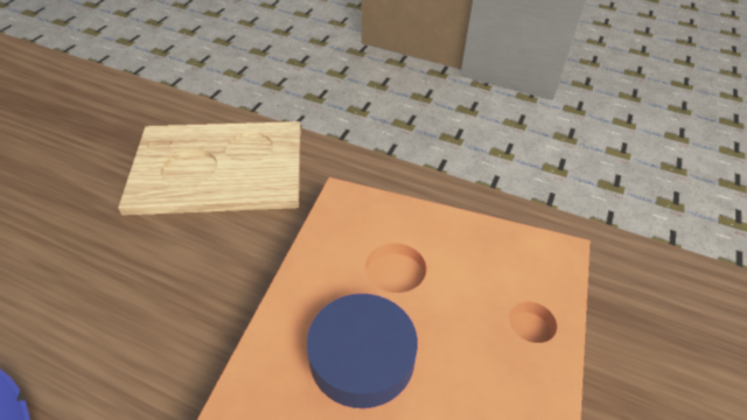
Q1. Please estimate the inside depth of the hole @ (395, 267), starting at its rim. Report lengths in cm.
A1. 1.1

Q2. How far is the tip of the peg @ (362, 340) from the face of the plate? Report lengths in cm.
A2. 1.7

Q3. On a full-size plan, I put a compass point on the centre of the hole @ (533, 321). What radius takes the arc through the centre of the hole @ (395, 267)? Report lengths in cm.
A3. 8.2

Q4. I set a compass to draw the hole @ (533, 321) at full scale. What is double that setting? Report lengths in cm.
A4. 2.6

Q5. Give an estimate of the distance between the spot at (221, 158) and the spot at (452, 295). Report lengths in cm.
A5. 21.0

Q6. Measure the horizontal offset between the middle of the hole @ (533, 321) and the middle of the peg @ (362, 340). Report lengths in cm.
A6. 9.6

